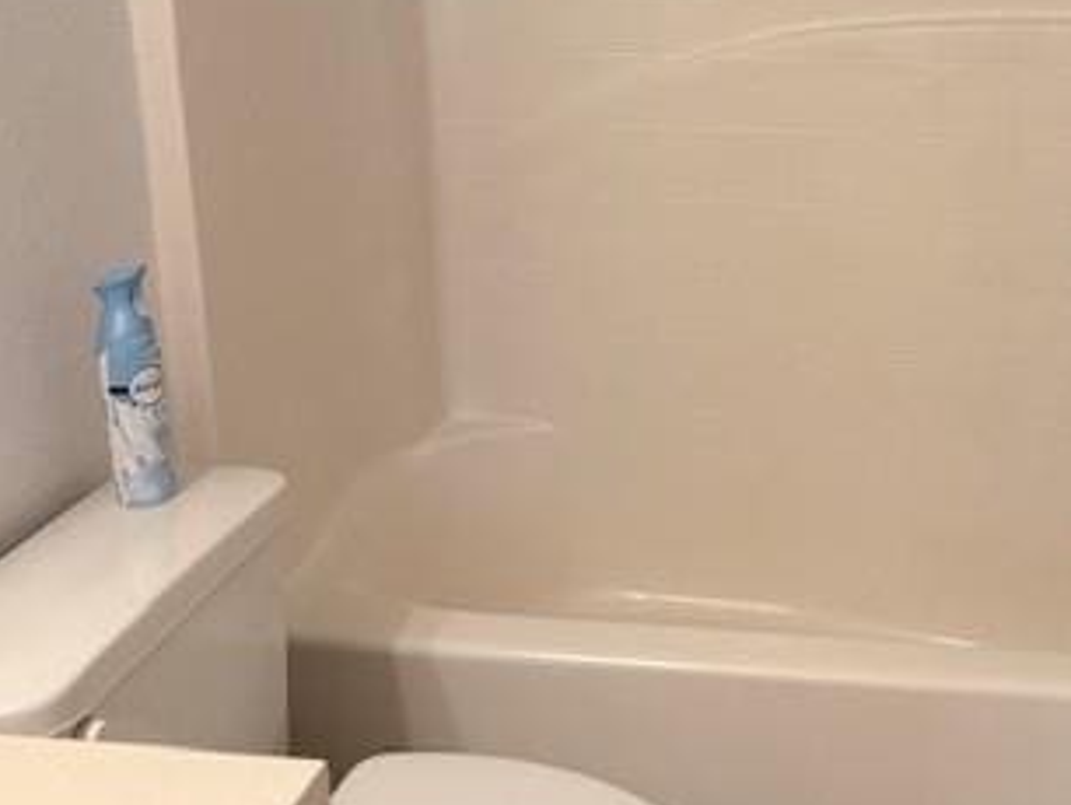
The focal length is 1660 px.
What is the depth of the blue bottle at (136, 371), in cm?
144.2
